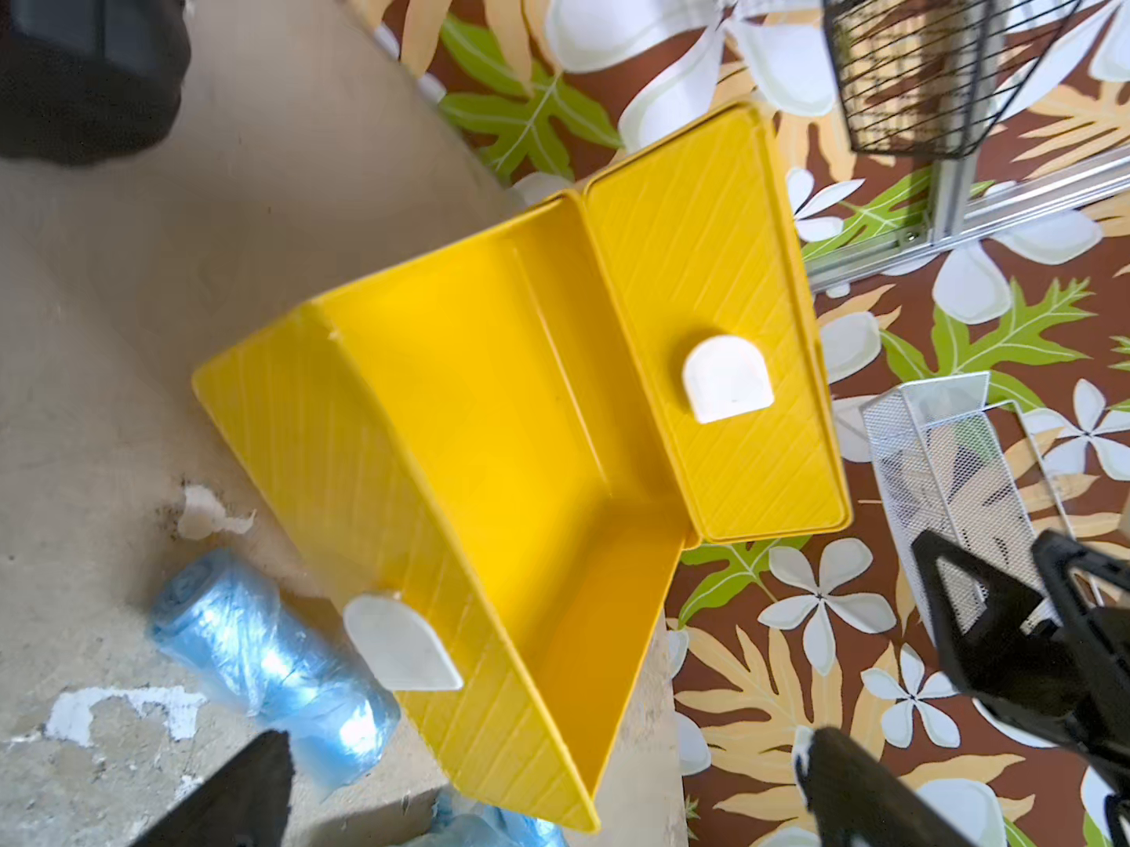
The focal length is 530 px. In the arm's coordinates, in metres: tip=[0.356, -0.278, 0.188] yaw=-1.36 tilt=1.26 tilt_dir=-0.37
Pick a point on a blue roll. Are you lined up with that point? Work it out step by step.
Blue roll: pixel (267, 664)
Where the gripper would land if lowered vertically: (102, 749)
Error right in the picture ≈ 0.029 m
Error up in the picture ≈ 0.026 m
Picture right, in the arm's axes = (cos(yaw), sin(yaw)) = (cos(-1.36), sin(-1.36)) = (0.209, -0.978)
Picture up, in the arm's axes = (-sin(yaw), cos(yaw)) = (0.978, 0.209)
Move = error right × picture right + error up × picture up = 0.029 × (0.209, -0.978) + 0.026 × (0.978, 0.209) = (0.031, -0.023) m
Goal = tip + move = (0.356, -0.278) + (0.031, -0.023) = (0.387, -0.301) m
Length of the move = √(0.031² + (-0.023)²) = 0.039 m
Lined up (within 0.02 m)? 0.039 ≥ 0.02, so no
